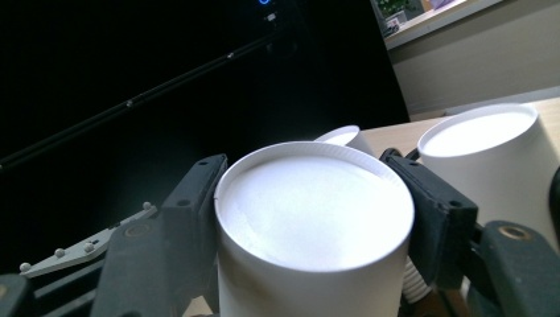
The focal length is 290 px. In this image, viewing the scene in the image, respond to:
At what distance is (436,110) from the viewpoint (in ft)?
5.276

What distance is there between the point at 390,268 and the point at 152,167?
115.7cm

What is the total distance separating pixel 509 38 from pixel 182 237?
63.81 inches

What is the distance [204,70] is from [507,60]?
52.73 inches

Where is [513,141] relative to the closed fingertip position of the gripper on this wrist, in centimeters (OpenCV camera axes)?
(9.3, -1.4, 1.2)

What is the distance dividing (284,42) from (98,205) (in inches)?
44.39

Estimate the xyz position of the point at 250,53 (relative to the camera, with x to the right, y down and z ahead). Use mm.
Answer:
(-140, -503, 1378)

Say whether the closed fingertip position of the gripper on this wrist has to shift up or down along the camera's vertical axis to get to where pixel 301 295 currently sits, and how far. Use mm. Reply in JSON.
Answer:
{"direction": "down", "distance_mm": 26}

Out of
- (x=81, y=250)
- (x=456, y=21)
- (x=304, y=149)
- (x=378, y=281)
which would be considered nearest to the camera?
(x=378, y=281)

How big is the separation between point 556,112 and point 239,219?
47.3 centimetres

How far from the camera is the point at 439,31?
138.5 cm

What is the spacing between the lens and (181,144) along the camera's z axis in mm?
1168

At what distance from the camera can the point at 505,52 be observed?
4.122ft

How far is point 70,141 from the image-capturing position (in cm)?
96.8

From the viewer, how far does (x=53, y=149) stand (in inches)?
37.06

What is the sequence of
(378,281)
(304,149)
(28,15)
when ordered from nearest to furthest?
(378,281)
(304,149)
(28,15)

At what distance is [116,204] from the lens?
1043 mm

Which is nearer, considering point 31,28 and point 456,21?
point 31,28

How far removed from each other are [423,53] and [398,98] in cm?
33.3

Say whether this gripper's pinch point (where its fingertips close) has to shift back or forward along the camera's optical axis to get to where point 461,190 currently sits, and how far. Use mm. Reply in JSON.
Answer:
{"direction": "forward", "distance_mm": 30}

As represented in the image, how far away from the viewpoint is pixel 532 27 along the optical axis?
1.153m

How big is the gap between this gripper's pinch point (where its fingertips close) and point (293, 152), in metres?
0.009

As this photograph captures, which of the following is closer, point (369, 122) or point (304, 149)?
point (304, 149)

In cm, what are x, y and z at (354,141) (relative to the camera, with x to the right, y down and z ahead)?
(5.4, -1.1, 20.5)

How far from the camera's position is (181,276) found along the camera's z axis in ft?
0.237

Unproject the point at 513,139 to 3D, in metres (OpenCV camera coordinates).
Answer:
(0.102, -0.008, 0.124)

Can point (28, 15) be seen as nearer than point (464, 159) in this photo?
No
